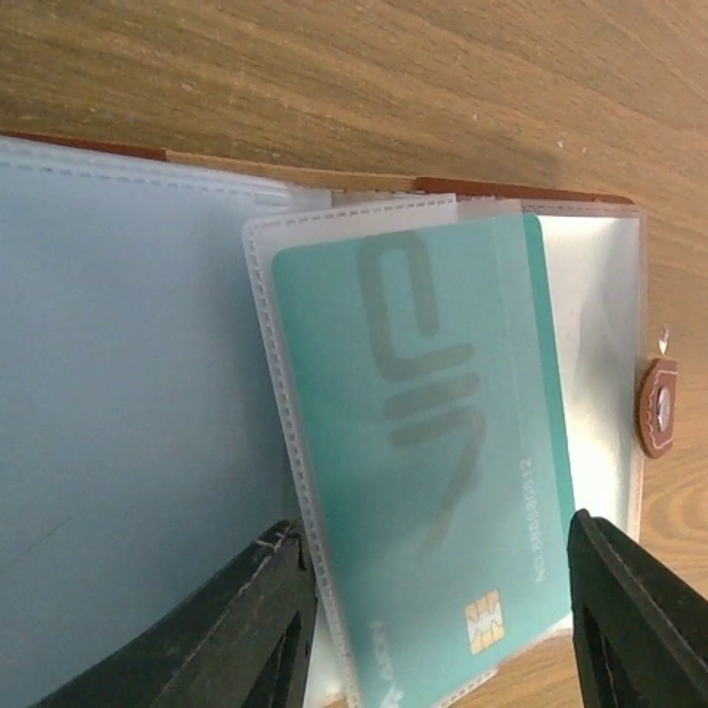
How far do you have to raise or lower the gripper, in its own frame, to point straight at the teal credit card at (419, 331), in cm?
up 3 centimetres
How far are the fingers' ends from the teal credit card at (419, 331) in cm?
4 centimetres
